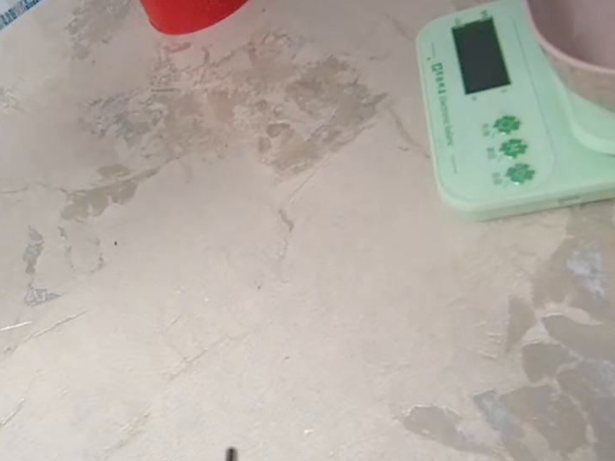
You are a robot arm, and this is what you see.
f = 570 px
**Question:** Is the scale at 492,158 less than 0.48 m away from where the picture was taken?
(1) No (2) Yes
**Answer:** 2

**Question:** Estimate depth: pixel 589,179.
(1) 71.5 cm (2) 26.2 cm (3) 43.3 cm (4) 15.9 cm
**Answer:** 2

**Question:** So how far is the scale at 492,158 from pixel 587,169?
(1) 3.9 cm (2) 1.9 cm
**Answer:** 1

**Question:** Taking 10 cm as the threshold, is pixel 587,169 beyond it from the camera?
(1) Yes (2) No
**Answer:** 1

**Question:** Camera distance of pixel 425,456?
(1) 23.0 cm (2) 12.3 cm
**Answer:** 1

